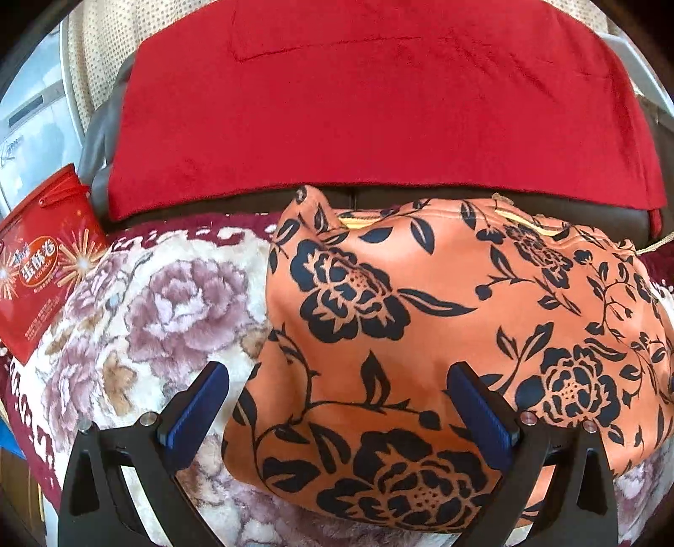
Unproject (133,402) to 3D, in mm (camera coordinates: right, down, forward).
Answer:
(-181, 100, 162)

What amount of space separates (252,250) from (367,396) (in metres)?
0.22

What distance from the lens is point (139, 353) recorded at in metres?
0.19

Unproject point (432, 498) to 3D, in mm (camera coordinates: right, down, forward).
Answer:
(43, 94, 83)

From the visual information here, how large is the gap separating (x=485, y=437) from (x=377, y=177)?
0.34 metres

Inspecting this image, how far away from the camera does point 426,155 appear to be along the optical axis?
31.8 cm

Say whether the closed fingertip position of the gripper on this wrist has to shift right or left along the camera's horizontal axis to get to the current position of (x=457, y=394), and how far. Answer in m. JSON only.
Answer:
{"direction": "right", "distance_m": 0.055}

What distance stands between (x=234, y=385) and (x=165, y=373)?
7.1cm

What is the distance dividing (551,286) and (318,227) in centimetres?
20.9

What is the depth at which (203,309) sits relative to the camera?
232 millimetres

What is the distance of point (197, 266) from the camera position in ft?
0.88

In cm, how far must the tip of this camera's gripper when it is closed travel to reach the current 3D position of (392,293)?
7.2

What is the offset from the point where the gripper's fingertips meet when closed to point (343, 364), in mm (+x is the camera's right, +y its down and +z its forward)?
(4, 8, 16)

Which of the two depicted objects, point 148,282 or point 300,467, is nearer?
point 300,467

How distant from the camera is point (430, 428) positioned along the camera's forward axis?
0.11 meters

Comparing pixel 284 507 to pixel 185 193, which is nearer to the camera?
pixel 284 507

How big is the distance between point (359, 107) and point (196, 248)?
0.30 meters

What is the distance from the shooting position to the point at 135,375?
0.18 m

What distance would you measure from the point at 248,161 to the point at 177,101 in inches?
9.97

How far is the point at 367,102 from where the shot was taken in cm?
31.0

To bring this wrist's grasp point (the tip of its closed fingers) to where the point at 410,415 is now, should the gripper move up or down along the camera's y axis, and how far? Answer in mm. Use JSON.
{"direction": "down", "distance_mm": 31}

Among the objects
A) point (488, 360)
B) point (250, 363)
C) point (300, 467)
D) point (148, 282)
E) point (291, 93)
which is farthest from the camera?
point (291, 93)

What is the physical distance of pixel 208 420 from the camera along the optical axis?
87mm

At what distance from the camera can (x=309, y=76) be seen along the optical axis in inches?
12.12

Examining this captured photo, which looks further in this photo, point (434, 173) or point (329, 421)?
point (434, 173)

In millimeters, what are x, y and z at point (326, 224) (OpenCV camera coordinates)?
(-9, -60, 230)

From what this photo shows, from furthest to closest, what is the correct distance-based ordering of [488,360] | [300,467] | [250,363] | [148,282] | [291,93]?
[291,93], [148,282], [250,363], [488,360], [300,467]
